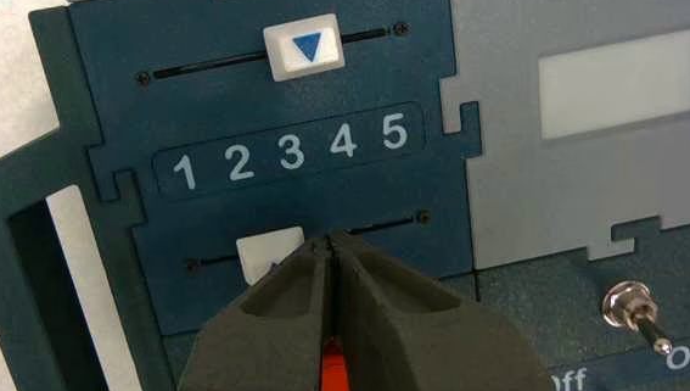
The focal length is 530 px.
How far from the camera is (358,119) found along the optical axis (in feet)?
0.489

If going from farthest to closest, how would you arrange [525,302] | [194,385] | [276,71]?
1. [525,302]
2. [276,71]
3. [194,385]

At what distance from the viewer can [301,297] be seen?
9.9 centimetres

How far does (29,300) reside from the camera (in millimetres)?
147

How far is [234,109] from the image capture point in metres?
0.141

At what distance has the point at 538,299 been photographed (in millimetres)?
180

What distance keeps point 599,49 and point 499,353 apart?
0.114 m

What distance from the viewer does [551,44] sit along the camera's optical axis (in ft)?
0.504

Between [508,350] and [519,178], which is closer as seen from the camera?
[508,350]

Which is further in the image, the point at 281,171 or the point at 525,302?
the point at 525,302

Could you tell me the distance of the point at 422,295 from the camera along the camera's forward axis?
0.328ft

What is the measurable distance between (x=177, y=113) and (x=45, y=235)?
65 mm

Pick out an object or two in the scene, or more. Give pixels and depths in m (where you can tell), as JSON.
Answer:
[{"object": "bottom slider", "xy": [265, 255]}, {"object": "grey display", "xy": [618, 84], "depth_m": 0.162}]

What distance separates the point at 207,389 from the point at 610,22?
14.7 centimetres

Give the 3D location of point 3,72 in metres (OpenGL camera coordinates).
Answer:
(-0.142, 0.051, -0.203)

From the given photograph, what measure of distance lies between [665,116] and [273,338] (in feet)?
0.479

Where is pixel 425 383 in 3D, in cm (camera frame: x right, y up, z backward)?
(1.0, -2.5, -7.3)

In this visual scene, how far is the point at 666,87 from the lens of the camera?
16.5cm
